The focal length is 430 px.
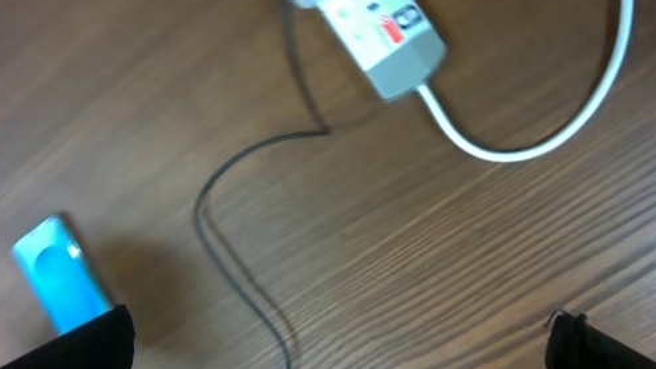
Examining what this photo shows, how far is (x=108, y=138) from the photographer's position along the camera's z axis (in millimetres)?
438

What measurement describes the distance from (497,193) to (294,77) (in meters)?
0.207

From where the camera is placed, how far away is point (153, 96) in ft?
1.395

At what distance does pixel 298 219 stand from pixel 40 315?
304 millimetres

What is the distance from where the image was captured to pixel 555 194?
353mm

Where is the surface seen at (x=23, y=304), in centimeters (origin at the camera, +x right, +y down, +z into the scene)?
(-32.6, 12.9, 47.0)

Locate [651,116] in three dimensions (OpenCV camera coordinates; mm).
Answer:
(260, -55, 334)

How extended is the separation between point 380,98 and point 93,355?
1.078ft

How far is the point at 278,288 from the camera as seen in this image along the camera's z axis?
0.408 m

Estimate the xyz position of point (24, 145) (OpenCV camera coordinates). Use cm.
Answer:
(-32.0, -4.2, 46.0)

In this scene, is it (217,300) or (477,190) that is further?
(217,300)

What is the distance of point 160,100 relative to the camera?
42.4cm

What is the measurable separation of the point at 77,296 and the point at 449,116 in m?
0.407

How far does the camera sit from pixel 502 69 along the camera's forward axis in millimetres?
355

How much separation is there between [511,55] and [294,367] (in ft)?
1.119

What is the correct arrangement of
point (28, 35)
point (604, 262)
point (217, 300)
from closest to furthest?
point (604, 262)
point (217, 300)
point (28, 35)

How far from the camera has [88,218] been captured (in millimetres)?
447

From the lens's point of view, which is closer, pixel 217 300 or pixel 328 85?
pixel 328 85

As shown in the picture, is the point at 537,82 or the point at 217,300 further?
the point at 217,300

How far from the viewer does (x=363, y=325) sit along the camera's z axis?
394mm

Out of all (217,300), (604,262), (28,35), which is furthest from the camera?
(28,35)

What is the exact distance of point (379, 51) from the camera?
0.352 metres

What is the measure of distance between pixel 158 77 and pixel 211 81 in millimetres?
57
